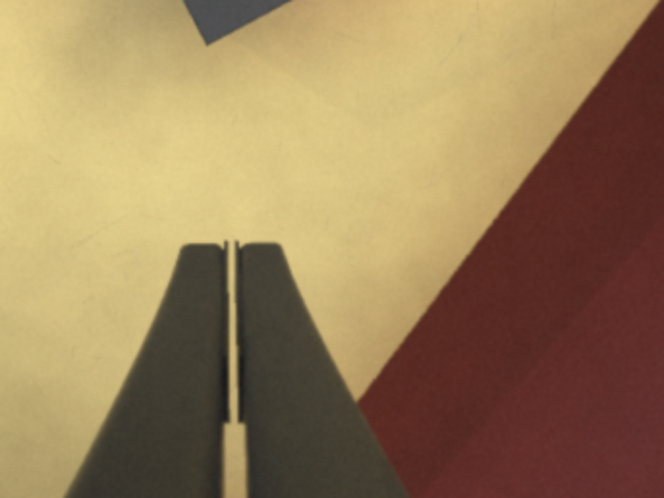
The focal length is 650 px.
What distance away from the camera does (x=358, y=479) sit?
1.75 inches

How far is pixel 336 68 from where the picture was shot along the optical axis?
236 millimetres

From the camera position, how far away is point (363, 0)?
8.95 inches

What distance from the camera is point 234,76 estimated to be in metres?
0.230

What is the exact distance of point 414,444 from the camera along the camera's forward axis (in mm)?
519

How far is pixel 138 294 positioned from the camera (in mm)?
263

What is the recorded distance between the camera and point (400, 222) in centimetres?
26.9

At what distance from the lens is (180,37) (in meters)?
0.221

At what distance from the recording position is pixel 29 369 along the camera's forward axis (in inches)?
10.65
